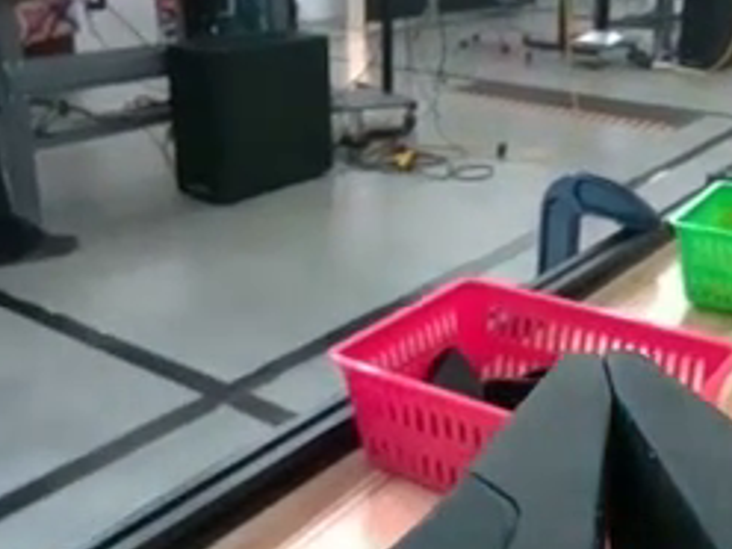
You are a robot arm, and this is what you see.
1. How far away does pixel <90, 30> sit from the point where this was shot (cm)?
426 centimeters
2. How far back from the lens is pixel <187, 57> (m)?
3.63 meters
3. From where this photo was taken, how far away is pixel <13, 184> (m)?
3.55 meters
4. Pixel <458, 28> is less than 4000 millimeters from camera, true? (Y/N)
N
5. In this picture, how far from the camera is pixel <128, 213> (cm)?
366 centimeters
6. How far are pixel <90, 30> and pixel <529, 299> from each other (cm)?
412 centimeters
